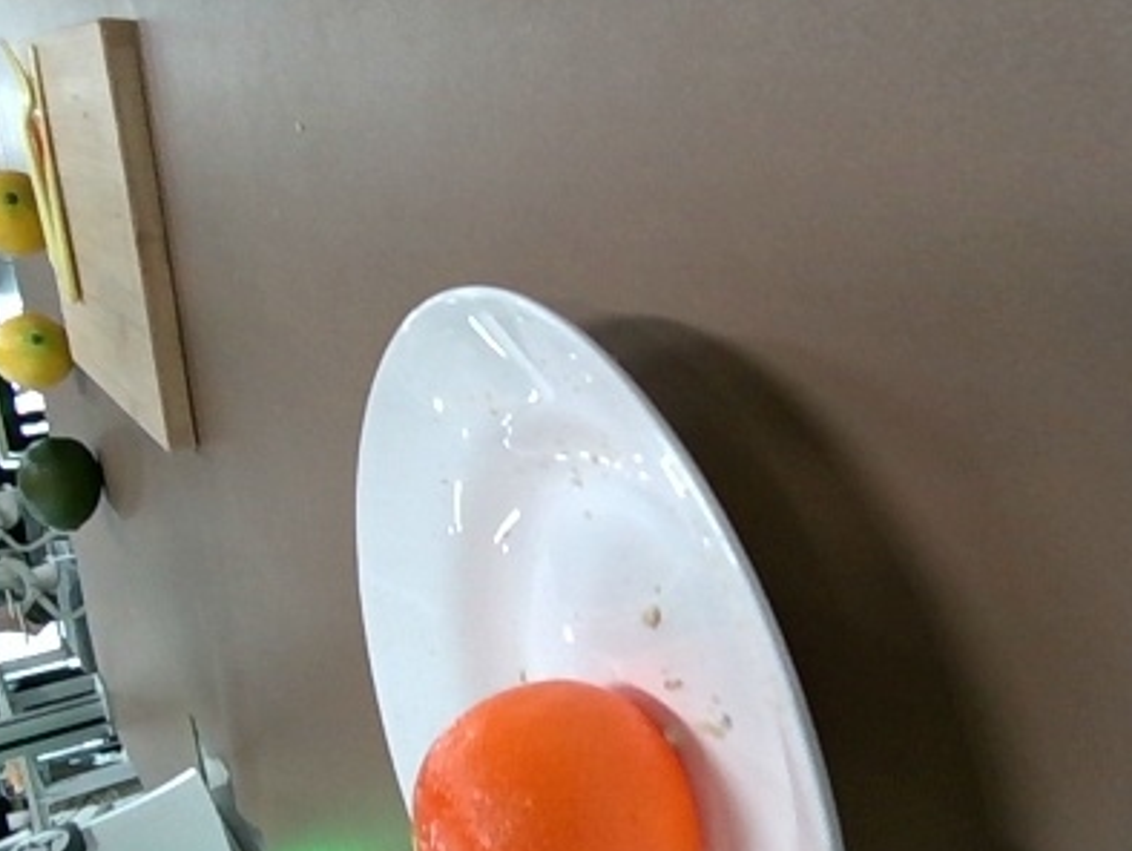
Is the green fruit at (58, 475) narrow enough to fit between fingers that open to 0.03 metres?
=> No.
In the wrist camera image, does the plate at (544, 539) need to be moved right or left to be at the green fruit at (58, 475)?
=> Left.
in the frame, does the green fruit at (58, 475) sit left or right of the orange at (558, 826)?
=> Left.
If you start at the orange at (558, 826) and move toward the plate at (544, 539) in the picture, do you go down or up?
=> Up.
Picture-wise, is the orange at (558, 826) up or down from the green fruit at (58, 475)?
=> Down.
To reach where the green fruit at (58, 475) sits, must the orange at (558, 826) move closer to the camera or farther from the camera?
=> Farther.
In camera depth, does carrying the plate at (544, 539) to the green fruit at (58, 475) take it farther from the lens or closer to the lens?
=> Farther.
